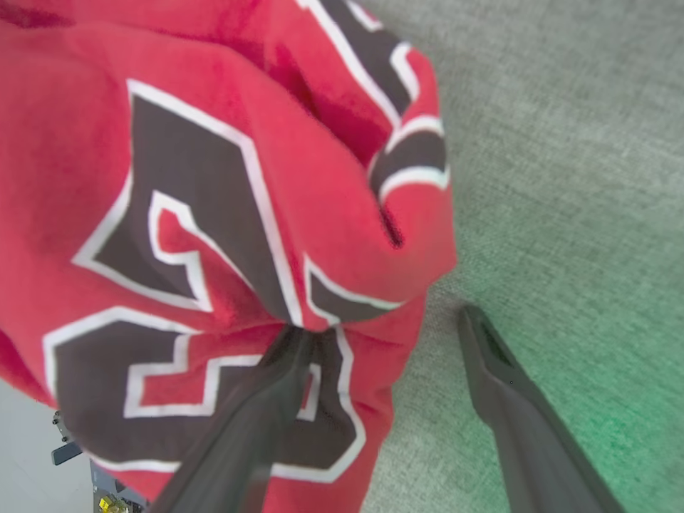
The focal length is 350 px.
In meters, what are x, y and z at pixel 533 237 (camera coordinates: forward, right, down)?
(0.081, 0.046, -0.005)

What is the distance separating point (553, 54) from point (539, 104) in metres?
0.01

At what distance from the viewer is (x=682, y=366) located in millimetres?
74

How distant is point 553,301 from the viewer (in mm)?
82

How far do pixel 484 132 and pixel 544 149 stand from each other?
0.047 feet

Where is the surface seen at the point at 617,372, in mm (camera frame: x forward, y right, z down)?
(80, 68, 29)

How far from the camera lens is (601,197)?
0.07m

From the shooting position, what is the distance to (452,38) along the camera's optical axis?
0.08 metres

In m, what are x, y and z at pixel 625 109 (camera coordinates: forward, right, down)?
(0.069, 0.061, -0.032)

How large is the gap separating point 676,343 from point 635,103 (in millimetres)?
56

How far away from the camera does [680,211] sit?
6.9 centimetres

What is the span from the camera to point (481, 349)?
0.262 feet

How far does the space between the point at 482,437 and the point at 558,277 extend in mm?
52

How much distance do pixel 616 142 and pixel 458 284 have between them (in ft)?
0.16

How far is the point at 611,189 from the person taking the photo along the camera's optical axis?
2.87 inches

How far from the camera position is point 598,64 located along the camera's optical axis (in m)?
0.07

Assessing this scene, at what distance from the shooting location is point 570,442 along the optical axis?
0.06m

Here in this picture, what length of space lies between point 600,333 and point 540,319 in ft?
0.05
